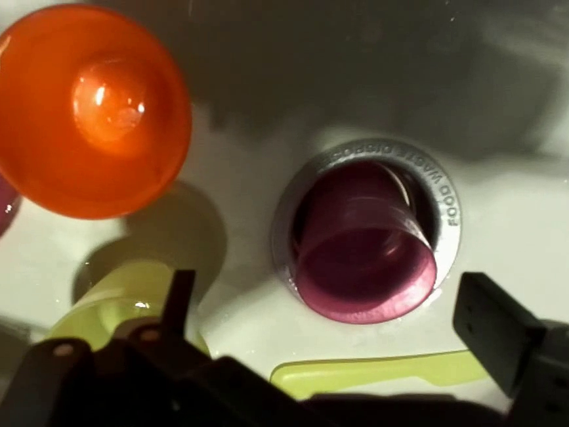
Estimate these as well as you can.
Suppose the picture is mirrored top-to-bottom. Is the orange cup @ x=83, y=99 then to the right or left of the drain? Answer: Left
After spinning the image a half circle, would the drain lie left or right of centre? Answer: Left
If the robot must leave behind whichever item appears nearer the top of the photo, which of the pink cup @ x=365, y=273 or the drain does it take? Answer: The pink cup
